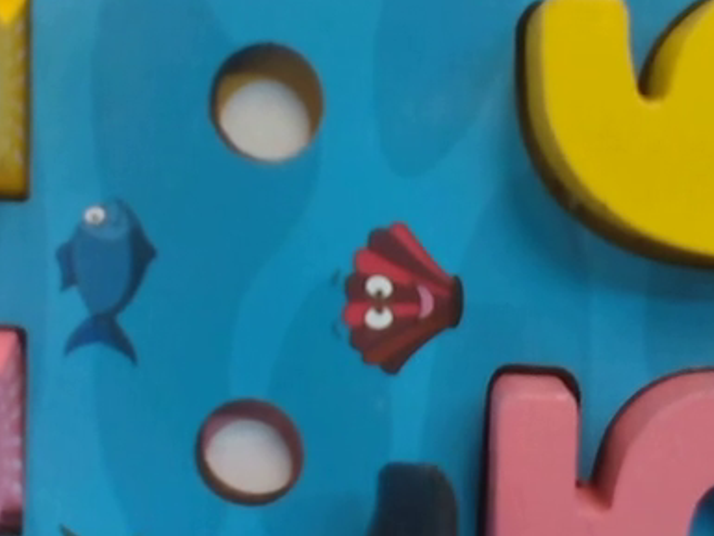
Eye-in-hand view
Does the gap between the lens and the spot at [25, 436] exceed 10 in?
no
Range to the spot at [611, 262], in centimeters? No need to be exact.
12 cm.
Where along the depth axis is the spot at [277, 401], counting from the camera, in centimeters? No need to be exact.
Maybe 12 cm.
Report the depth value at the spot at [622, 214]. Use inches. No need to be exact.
The spot at [622, 214] sits about 4 in away.
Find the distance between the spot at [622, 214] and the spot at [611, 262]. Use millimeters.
It comes to 10 mm.
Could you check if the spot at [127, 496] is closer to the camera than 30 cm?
yes
